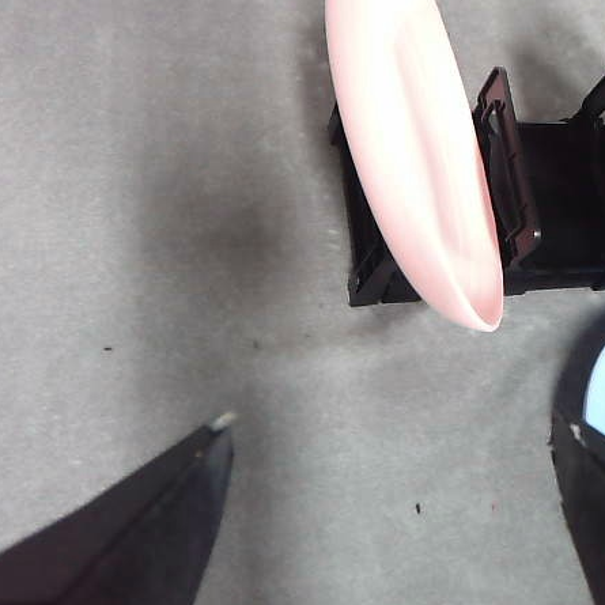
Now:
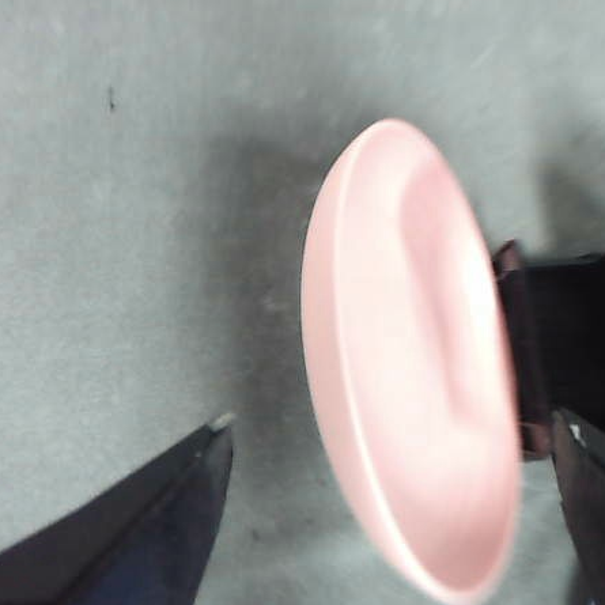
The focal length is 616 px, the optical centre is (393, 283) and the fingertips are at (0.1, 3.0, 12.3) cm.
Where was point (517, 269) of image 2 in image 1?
[504, 101]
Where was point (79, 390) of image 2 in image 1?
[81, 208]
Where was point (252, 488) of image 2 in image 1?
[252, 305]
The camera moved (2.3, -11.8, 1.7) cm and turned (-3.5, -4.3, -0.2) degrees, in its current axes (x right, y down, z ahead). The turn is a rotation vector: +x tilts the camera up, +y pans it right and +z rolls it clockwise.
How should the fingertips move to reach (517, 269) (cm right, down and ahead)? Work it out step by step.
In image 1: (504, 101)
Lens distortion: small
With the camera's turn undone = (504, 101) rotated by (3.5, 4.3, 0.2) degrees = (556, 56)
Shift in y = 56 − 269 = -213 px
Pixels from centre = 56 − 283 = -227 px
Depth = (focal length × move down − pixels from centre × move ahead) ÷ shift = (616 × (-11.8) − (-227) × 1.7) ÷ (-213) = (-7268.8 − (-385.9)) ÷ (-213) = -6882.9 ÷ (-213) = 32.3 cm
Right of the camera = (x − centre x) × depth ÷ focal length = (517 − 393) × 32.3 ÷ 616 = 6.5 cm
Down from the camera = (y − centre y) × depth ÷ focal length = (269 − 283) × 32.3 ÷ 616 = -0.7 cm
Offset = (right, down, depth) − fingertips = (6.5, -0.7, 32.3) − (0.1, 3.0, 12.3) = (6.4, -3.7, 20.0) cm
Between the fingers? no
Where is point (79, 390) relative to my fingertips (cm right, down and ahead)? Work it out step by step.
In image 1: (81, 208)
Lens distortion: small
With the camera's turn undone = (81, 208) rotated by (3.5, 4.3, 0.2) degrees = (135, 172)
Shift in y = 172 − 390 = -218 px
Pixels from centre = 172 − 283 = -111 px
Depth = (focal length × move down − pixels from centre × move ahead) ÷ shift = (616 × (-11.8) − (-111) × 1.7) ÷ (-218) = (-7268.8 − (-188.7)) ÷ (-218) = -7080.1 ÷ (-218) = 32.5 cm
Right of the camera = (x − centre x) × depth ÷ focal length = (79 − 393) × 32.5 ÷ 616 = -16.6 cm
Down from the camera = (y − centre y) × depth ÷ focal length = (390 − 283) × 32.5 ÷ 616 = 5.6 cm
Offset = (right, down, depth) − fingertips = (-16.6, 5.6, 32.5) − (0.1, 3.0, 12.3) = (-16.7, 2.6, 20.2) cm
Between the fingers? no
